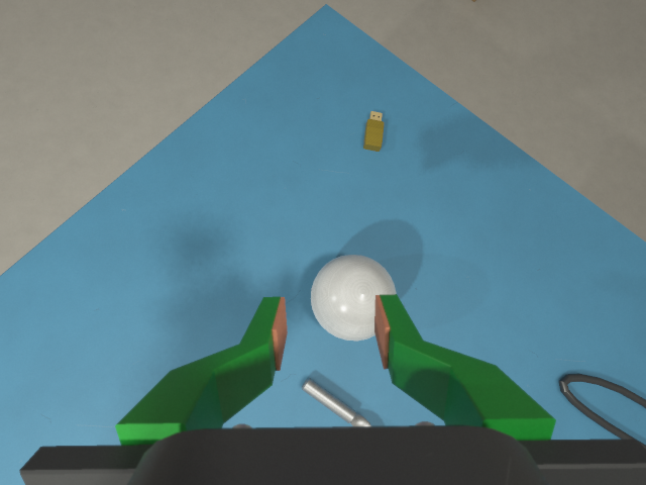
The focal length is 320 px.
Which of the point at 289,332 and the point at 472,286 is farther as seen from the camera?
the point at 472,286

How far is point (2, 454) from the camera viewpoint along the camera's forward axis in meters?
0.224

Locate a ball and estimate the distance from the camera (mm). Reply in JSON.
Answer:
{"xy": [349, 295], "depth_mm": 218}

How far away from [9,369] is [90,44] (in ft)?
4.974

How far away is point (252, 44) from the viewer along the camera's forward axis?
1357 millimetres

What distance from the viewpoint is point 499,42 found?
153.6cm

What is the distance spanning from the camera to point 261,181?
0.303 meters

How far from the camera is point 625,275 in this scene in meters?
0.324

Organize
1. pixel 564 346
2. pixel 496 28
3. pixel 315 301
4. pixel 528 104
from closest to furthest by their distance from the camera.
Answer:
pixel 315 301 < pixel 564 346 < pixel 528 104 < pixel 496 28

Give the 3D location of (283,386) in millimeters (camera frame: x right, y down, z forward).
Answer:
(-32, 117, 258)

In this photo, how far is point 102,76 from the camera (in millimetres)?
1231

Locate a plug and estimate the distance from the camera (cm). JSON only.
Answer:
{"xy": [373, 132], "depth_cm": 32.1}

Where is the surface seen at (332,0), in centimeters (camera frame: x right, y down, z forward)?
(4.5, -112.8, 147.8)

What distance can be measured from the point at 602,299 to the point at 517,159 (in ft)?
0.537

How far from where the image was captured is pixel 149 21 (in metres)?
1.324

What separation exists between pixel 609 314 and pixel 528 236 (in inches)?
4.14

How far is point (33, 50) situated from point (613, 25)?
271.4 cm

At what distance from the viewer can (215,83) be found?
1.284 meters

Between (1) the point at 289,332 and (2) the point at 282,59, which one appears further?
(2) the point at 282,59
